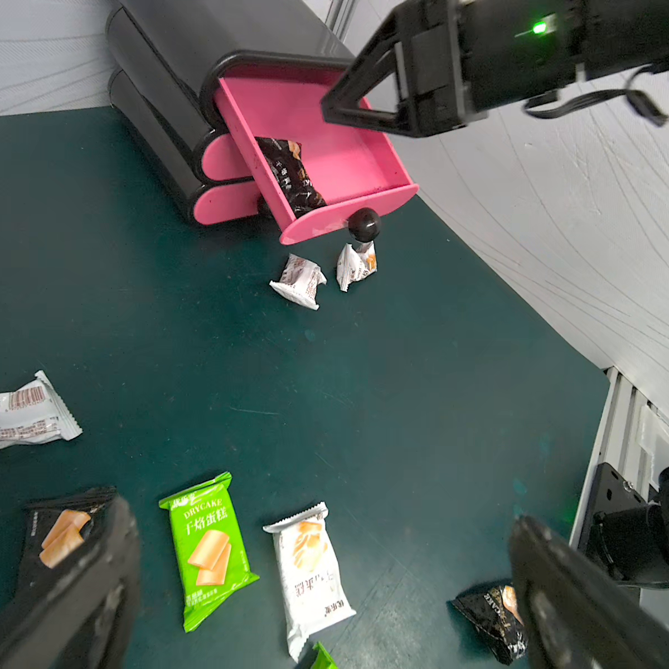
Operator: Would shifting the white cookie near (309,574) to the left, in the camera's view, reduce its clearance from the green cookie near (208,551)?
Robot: yes
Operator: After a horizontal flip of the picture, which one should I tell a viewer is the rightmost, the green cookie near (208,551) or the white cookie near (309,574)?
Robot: the green cookie
